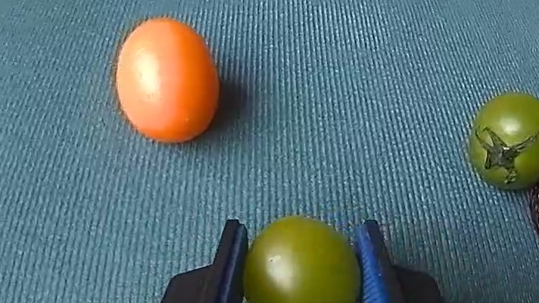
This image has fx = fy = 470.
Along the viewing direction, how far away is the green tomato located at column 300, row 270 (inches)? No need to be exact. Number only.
4
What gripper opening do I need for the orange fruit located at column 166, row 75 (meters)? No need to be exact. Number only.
0.03
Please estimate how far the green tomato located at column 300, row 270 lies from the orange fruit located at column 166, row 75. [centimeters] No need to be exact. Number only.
7
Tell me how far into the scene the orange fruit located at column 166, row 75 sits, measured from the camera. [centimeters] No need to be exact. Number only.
14
